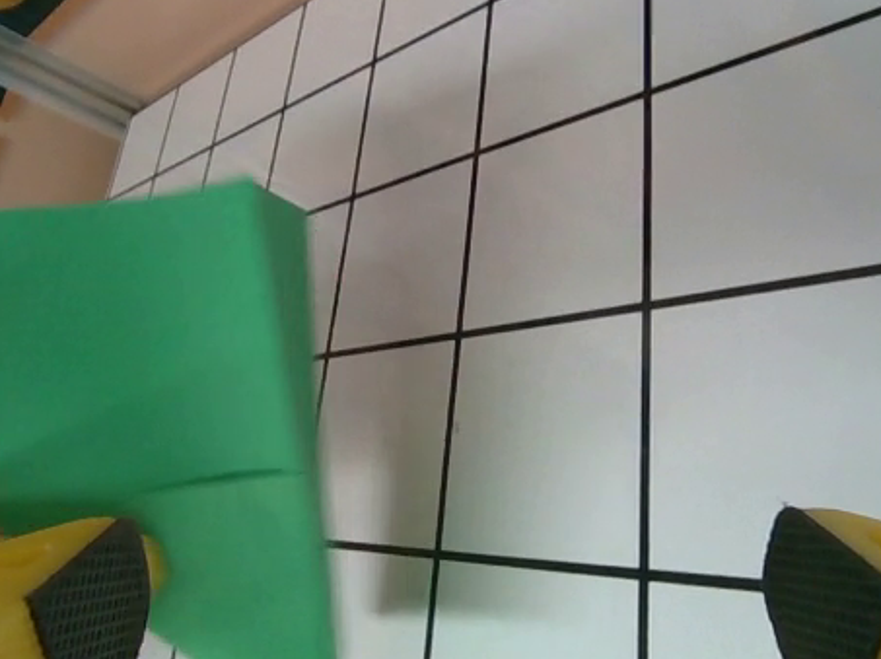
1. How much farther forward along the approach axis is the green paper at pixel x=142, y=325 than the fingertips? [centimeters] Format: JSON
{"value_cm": 14.4}
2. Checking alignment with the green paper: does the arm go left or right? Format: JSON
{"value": "left"}
